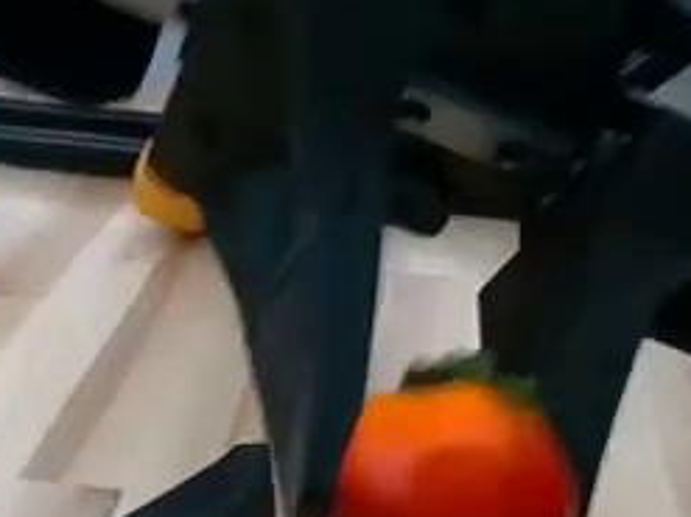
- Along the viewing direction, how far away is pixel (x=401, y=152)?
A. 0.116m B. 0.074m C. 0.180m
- C. 0.180m
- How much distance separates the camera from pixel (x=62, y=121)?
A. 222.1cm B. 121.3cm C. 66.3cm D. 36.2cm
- C. 66.3cm
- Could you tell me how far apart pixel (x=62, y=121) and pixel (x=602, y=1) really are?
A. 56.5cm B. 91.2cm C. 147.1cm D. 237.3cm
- A. 56.5cm
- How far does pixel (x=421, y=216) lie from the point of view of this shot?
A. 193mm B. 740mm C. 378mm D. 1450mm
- A. 193mm
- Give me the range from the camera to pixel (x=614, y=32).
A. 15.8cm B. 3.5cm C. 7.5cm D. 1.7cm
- A. 15.8cm
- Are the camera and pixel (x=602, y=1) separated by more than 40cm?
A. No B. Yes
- A. No
